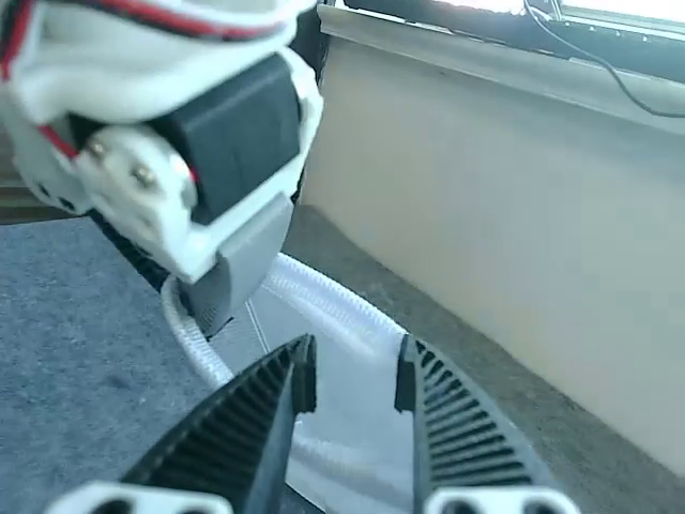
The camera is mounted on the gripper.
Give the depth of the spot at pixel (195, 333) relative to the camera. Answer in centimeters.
~14.0 centimeters
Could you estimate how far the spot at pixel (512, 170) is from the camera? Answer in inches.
~17.7 inches
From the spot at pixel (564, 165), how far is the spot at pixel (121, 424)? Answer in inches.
~15.4 inches
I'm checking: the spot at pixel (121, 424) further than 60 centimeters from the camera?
No
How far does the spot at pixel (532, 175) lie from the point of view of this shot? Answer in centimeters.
~43.6 centimeters
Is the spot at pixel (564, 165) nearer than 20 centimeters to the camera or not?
No
